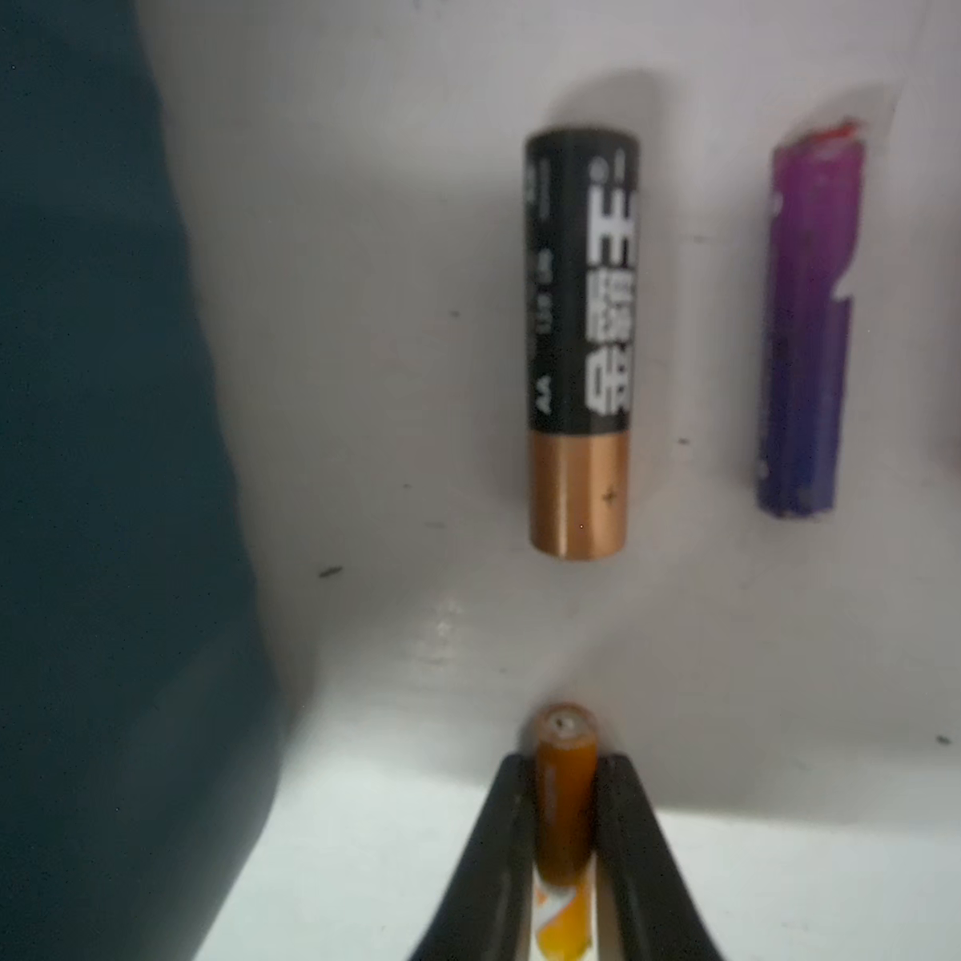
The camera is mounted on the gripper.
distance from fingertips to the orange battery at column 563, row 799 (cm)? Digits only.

1.1

